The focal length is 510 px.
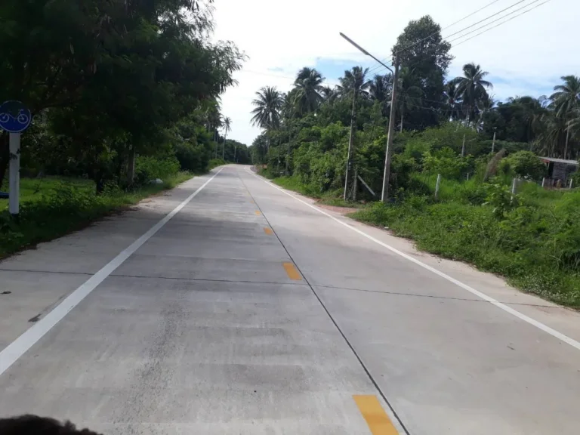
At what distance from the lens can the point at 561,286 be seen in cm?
916

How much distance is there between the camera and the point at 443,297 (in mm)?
7953

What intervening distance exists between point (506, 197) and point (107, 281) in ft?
42.2

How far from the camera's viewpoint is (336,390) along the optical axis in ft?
14.1

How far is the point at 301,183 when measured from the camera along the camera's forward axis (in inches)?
1606

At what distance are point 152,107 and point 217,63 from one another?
3419mm

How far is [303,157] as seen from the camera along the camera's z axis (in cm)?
4303

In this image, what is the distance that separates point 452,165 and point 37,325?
2898cm

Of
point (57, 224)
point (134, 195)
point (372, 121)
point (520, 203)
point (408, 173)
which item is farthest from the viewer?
point (372, 121)

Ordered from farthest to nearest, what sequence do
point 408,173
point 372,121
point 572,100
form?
1. point 572,100
2. point 372,121
3. point 408,173

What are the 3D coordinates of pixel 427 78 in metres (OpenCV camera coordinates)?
(17.98, -18.28, 66.88)

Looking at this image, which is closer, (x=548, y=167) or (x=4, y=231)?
(x=4, y=231)

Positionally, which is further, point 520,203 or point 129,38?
point 520,203

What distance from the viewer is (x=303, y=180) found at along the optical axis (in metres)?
41.5

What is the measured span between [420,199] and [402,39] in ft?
167

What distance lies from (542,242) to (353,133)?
1649 cm

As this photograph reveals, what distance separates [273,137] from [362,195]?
50930 mm

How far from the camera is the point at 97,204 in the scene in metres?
15.7

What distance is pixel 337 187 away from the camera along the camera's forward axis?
3077cm

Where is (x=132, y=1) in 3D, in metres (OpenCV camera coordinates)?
(-3.43, -4.71, 11.10)

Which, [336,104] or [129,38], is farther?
[336,104]

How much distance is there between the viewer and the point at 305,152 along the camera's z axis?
153 ft

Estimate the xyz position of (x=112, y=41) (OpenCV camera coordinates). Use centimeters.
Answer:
(-357, -354, 1024)
